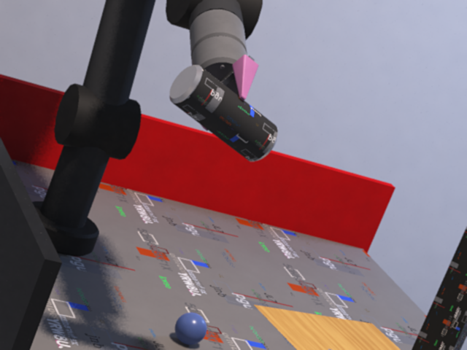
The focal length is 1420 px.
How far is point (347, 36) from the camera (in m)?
4.500
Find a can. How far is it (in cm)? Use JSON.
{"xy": [223, 113], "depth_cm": 162.7}
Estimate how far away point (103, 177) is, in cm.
243.8
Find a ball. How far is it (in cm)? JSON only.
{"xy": [190, 328], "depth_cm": 187.5}
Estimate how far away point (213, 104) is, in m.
1.619
